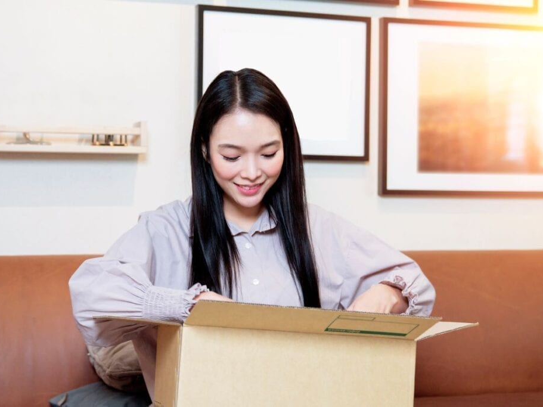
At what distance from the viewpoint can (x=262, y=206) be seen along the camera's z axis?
1.73 metres

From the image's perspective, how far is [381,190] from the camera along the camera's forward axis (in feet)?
7.83

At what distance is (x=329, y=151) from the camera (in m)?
2.35

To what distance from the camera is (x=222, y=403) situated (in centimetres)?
105

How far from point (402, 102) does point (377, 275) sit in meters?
0.86

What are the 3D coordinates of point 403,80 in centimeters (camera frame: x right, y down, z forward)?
(43, -40, 241)

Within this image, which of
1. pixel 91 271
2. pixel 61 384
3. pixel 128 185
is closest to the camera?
pixel 91 271

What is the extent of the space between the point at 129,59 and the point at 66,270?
0.65 m

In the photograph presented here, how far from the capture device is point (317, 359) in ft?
3.61

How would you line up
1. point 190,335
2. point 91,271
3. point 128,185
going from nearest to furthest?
point 190,335, point 91,271, point 128,185

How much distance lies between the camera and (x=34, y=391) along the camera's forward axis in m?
1.86

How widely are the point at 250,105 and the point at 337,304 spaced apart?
1.71 feet

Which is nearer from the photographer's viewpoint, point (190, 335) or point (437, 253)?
point (190, 335)

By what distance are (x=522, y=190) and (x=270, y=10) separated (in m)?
1.04

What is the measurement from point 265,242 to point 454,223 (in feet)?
3.27

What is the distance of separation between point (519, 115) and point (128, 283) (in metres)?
1.68

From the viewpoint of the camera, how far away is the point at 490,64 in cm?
249

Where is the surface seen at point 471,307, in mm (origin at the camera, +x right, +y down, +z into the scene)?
(592, 308, 2181)

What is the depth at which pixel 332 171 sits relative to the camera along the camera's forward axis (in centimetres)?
237

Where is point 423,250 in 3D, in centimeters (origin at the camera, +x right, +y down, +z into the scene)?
(49, 15, 240)

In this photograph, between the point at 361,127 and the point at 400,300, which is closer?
the point at 400,300

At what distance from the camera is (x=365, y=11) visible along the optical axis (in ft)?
7.86
